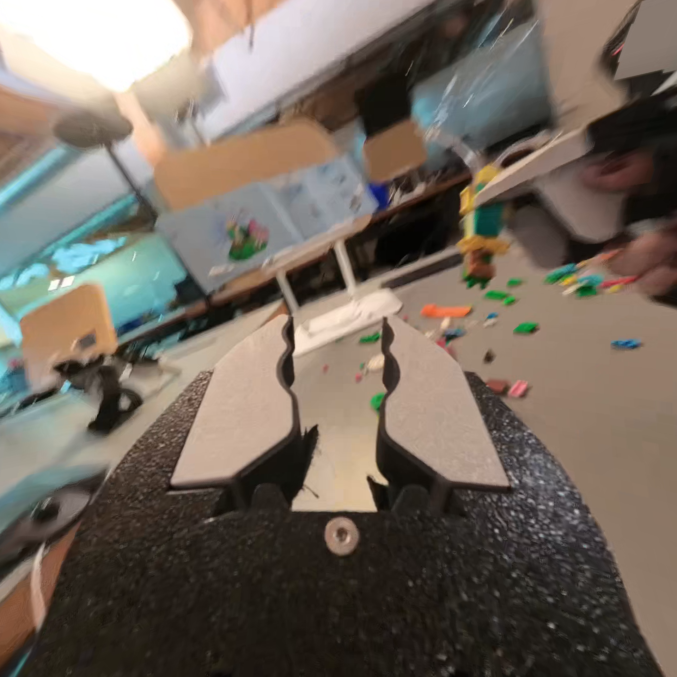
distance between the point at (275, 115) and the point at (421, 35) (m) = 1.82
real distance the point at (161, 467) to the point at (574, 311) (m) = 0.37
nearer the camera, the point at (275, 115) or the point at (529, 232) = point at (529, 232)
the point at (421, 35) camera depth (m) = 3.06
